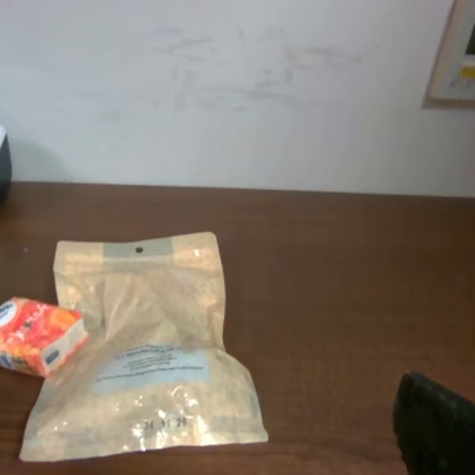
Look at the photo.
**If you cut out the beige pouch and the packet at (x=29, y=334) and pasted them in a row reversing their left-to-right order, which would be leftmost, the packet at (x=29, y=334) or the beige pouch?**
the beige pouch

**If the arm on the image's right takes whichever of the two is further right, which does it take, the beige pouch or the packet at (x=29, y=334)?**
the beige pouch

